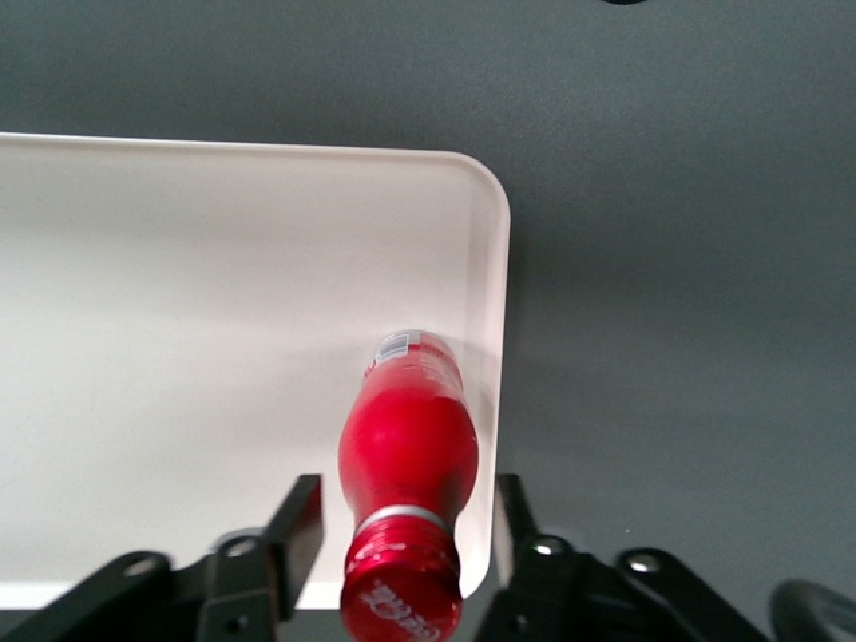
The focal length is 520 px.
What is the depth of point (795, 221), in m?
0.255
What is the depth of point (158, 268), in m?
0.248
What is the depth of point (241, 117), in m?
0.238
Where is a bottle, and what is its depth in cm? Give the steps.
Position in the image: (408, 448)
Edges: (341, 486), (474, 486)
Size in the image = 474 - 341 = 133 px
True size ~ 4.0 cm
Distance from the camera = focal length * true size / size in the image = 520 * 4.0 / 133 = 15.6 cm
